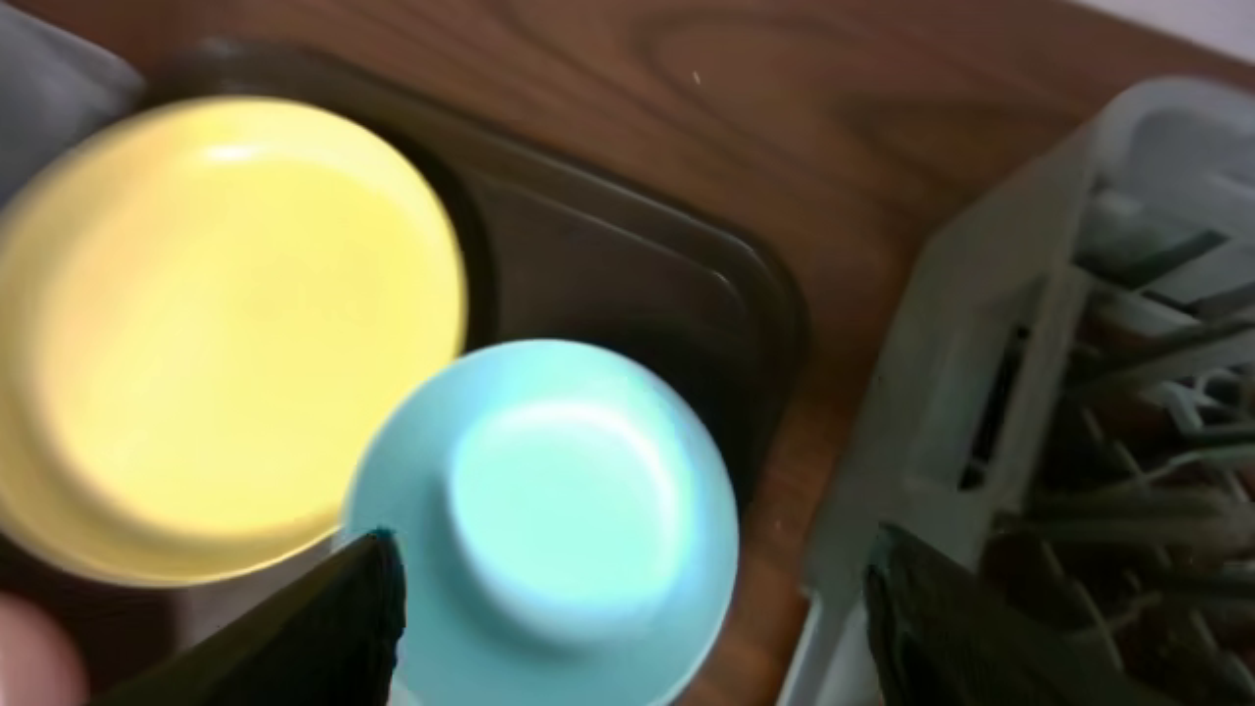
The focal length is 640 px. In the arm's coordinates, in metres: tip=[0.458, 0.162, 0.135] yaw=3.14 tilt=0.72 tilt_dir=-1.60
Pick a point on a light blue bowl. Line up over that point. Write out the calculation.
Light blue bowl: at (559, 499)
Going straight down, the gripper lands at: (615, 561)
Error right in the picture ≈ -0.020 m
Error up in the picture ≈ 0.021 m
Picture right, in the arm's axes = (cos(yaw), sin(yaw)) = (cos(3.14), sin(3.14)) = (-1.000, 0.002)
Picture up, in the arm's axes = (-sin(yaw), cos(yaw)) = (-0.002, -1.000)
Move = error right · picture right + error up · picture up = -0.020 · (-1.000, 0.002) + 0.021 · (-0.002, -1.000) = (0.020, -0.021) m
New position = tip + move = (0.458, 0.162) + (0.020, -0.021) = (0.478, 0.141) m
Distance to move = √(0.020² + (-0.021)²) = 0.029 m
Lined up before moving (within 0.02 m)? 0.029 ≥ 0.02, so no
